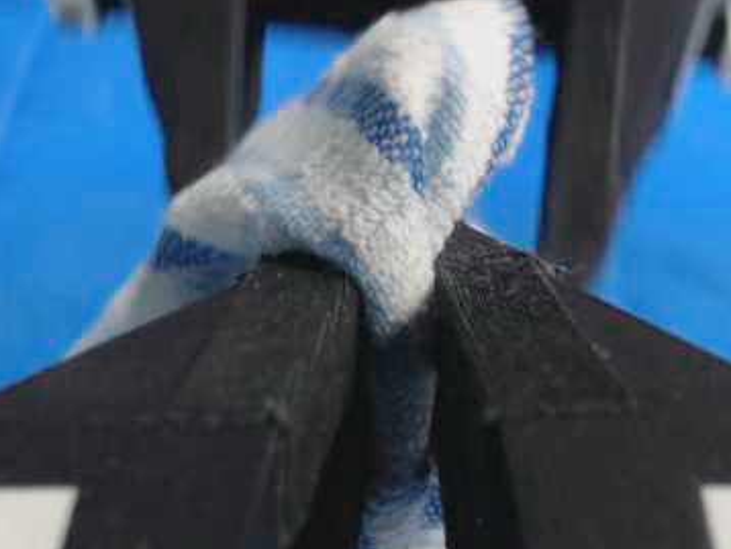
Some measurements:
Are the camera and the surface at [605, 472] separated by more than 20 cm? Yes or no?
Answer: no
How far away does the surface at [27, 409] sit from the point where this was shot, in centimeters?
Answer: 9.1
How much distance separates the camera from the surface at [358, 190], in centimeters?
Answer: 11.9
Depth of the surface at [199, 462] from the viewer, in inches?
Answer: 3.4
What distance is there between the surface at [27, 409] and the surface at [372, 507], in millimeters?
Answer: 54
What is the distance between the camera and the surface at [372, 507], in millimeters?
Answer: 137
